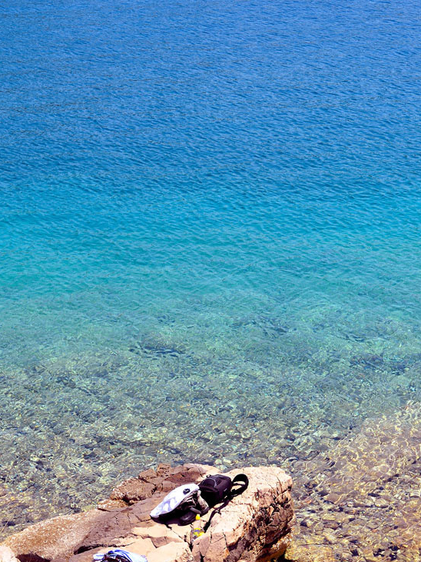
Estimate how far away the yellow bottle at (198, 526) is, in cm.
825.0
